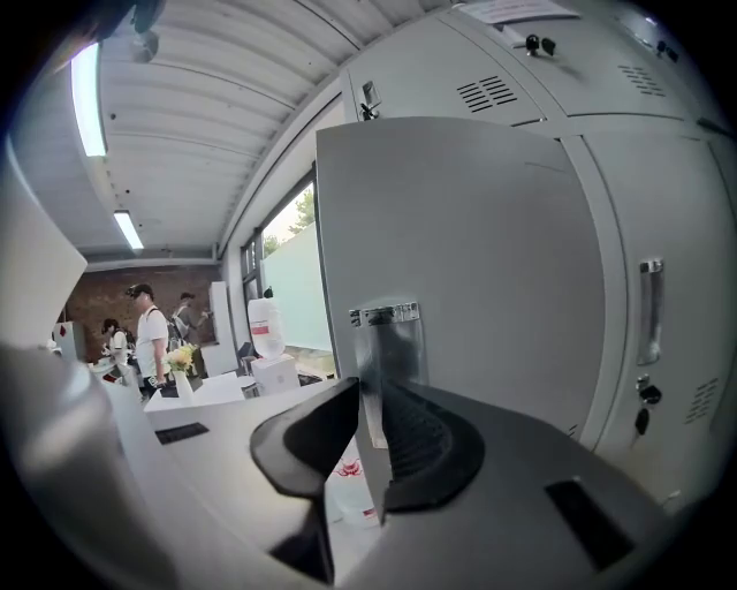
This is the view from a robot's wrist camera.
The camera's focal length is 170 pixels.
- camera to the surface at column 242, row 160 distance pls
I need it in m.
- Roughly 1.39 m.
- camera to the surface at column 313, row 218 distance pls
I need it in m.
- Roughly 1.62 m.
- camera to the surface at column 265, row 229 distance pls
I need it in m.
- Roughly 2.38 m.
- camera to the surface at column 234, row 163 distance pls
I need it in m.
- Roughly 1.38 m.
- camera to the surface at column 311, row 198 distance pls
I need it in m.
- Roughly 1.62 m.
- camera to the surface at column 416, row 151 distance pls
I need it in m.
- Roughly 0.20 m.
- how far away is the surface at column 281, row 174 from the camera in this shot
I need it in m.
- I'd say 1.47 m.
